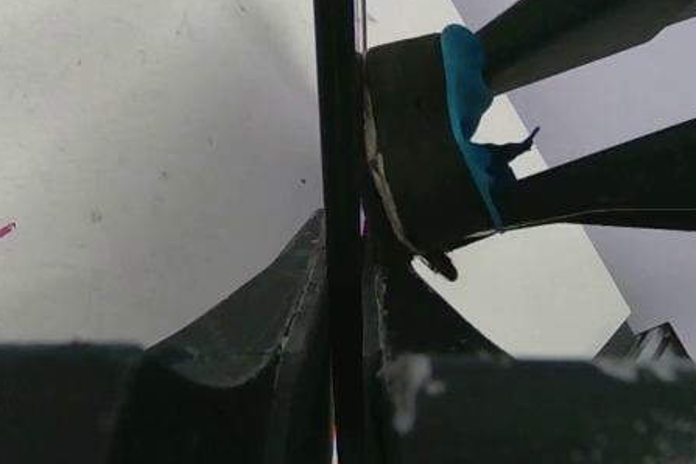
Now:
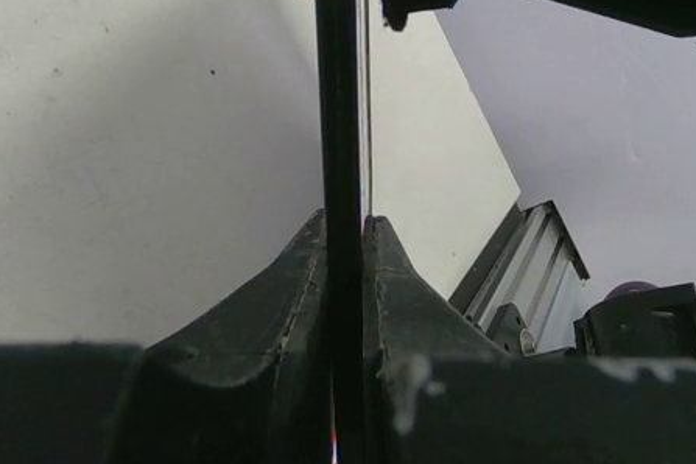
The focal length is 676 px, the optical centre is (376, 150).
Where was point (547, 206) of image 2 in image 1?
[663, 328]
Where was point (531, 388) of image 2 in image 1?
on the gripper
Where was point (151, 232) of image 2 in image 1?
hidden
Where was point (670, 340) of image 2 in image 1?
out of view
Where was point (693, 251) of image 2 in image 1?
out of view
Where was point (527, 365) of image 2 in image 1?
on the gripper
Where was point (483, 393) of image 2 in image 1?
on the gripper
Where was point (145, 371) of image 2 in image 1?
on the gripper
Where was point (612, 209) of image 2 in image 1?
out of view
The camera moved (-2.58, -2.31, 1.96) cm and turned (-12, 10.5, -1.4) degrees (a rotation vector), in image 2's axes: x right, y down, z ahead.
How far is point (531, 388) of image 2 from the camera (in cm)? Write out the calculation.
Same point in image 1: it moves with the camera, so can't triangulate
Depth by eye ≈ 3.3 cm
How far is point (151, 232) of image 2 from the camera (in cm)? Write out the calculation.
Same point in image 1: hidden, so can't triangulate
Depth by eye ≈ 27.2 cm
